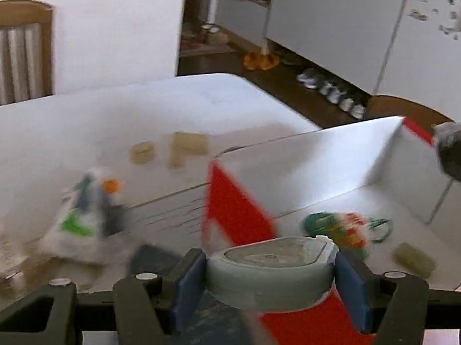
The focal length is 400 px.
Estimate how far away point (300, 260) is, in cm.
12.9
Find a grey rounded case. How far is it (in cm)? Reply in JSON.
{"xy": [272, 273], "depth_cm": 12.1}
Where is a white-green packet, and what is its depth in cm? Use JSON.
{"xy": [84, 216], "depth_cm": 32.3}
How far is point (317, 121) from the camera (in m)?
2.31
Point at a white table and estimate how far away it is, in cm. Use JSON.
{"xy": [37, 127], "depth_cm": 49.1}
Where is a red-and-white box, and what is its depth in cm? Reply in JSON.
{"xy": [242, 212], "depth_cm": 31.6}
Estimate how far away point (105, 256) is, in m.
0.33
